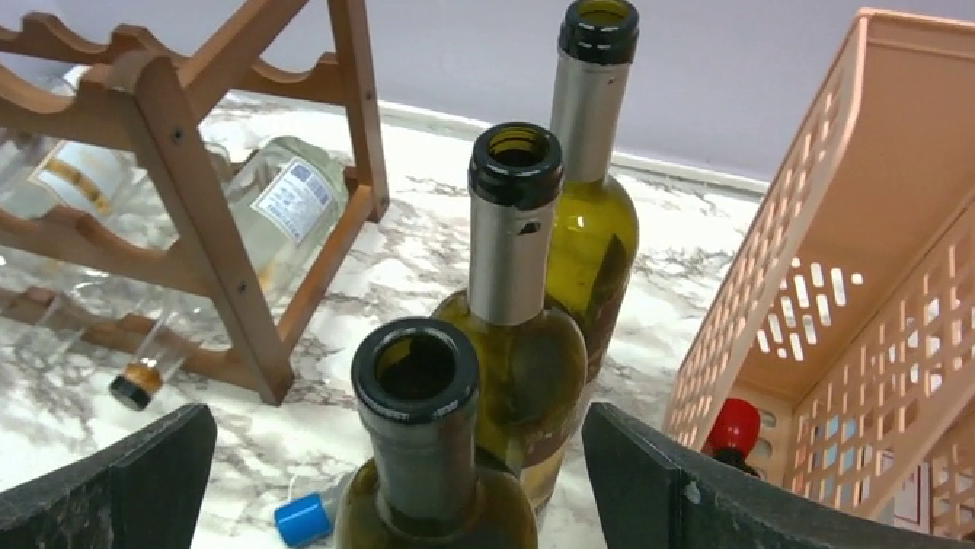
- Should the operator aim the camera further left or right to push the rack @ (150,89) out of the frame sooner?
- Right.
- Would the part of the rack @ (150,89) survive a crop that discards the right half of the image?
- Yes.
